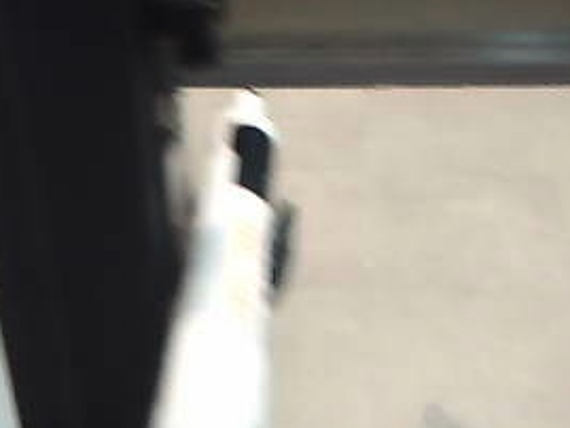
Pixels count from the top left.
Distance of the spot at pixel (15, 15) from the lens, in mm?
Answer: 131 mm.
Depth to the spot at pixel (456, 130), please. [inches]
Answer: 69.6 in.
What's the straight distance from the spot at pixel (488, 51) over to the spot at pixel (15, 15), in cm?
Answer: 181.2 cm.
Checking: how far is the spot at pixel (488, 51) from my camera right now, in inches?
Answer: 73.6 in.
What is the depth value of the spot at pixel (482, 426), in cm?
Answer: 123.9 cm.
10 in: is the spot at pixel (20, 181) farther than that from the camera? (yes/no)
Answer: No.
